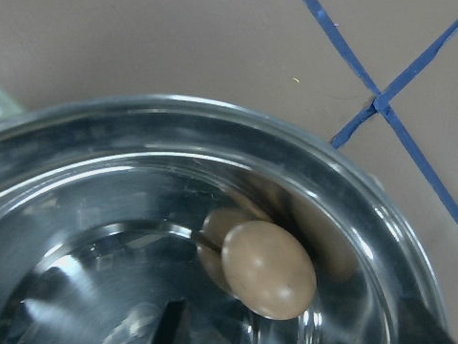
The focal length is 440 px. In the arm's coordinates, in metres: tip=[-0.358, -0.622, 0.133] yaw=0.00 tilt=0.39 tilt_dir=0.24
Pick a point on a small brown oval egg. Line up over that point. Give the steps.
Small brown oval egg: pixel (269, 271)
Spot straight below the gripper: (234, 274)
Offset right in the image ≈ 0.016 m
Offset up in the image ≈ 0.001 m
Image right, in the arm's axes = (cos(yaw), sin(yaw)) = (cos(0.00), sin(0.00)) = (1.000, 0.000)
Image up, in the arm's axes = (-sin(yaw), cos(yaw)) = (0.000, 1.000)
Move = offset right × image right + offset up × image up = 0.016 × (1.000, 0.000) + 0.001 × (0.000, 1.000) = (0.016, 0.001) m
New position = tip + move = (-0.358, -0.622) + (0.016, 0.001) = (-0.342, -0.621) m
Length of the move = √(0.016² + 0.001²) = 0.016 m
Already lined up (within 0.02 m)? 0.016 < 0.02, so yes
